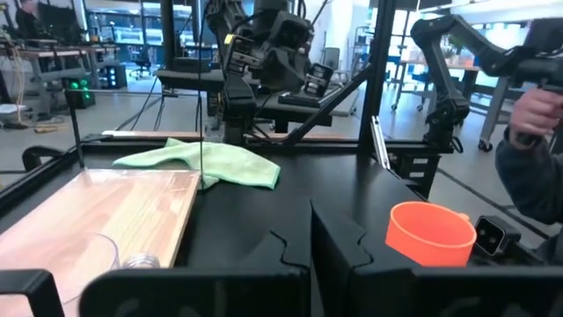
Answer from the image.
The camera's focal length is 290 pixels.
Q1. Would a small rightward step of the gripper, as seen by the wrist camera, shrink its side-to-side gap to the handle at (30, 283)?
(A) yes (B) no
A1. B

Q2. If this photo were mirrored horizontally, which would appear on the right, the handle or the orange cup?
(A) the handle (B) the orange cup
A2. A

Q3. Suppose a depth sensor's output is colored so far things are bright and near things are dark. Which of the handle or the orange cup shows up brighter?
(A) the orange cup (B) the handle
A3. A

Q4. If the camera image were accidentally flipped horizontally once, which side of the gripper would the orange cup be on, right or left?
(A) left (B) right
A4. A

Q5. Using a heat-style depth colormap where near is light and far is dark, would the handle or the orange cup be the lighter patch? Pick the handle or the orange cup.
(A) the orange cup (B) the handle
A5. B

